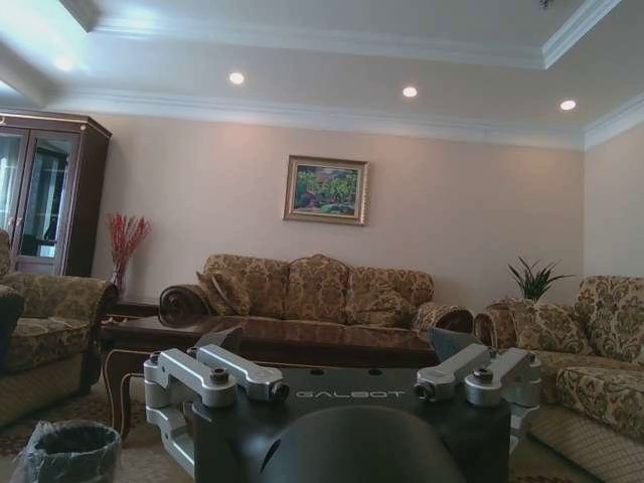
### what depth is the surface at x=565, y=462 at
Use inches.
Roughly 70.2 in from the viewpoint.

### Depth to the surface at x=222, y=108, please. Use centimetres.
382.3 cm from the camera.

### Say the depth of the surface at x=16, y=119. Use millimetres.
The surface at x=16, y=119 sits about 3359 mm away.

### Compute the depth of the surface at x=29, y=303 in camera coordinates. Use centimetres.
Its depth is about 217.3 cm.

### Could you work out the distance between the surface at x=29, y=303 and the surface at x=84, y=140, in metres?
roughly 1.767 m

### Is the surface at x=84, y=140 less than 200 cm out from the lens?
No.

